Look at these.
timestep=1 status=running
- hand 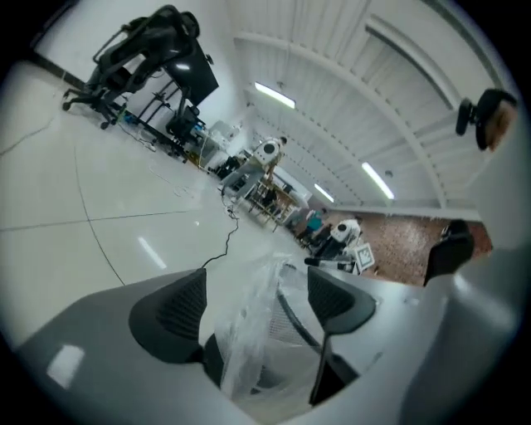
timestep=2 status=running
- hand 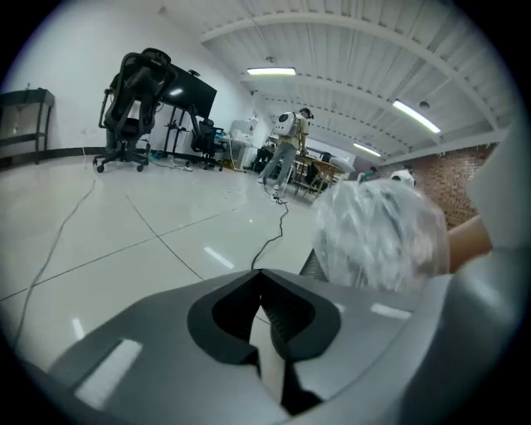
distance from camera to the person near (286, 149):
6.9 feet.
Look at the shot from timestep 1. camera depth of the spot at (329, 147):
11.1 feet.
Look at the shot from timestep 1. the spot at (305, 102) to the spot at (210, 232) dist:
11.8 feet.
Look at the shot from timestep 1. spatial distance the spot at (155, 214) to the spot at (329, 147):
14.2 feet.
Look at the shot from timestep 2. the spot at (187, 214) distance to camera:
1.9 feet.
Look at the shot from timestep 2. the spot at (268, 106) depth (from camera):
14.3 feet.
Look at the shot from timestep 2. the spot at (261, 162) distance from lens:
16.2 feet.
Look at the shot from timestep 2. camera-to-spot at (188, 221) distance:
1.7 feet.
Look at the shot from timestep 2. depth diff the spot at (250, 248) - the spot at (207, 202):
-0.9 feet.
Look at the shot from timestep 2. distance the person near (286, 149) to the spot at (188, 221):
6.8 feet.
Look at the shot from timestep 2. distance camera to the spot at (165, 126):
5.5 feet.
